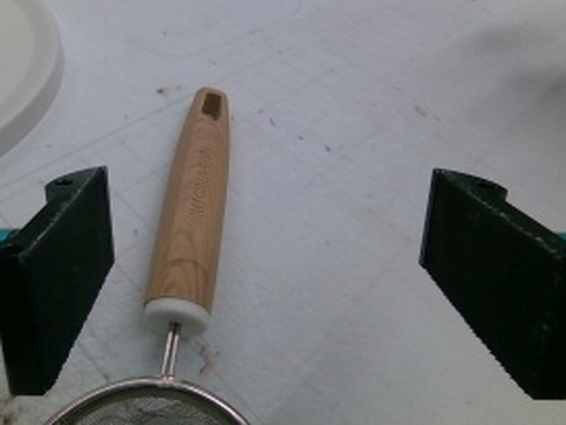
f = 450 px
Trimming one side off the image so that the handle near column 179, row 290 stays in, which side goes, the right or left?
=> Right
Where would the handle land, top or bottom, once the image is given a quarter-turn clockwise?
=> Top
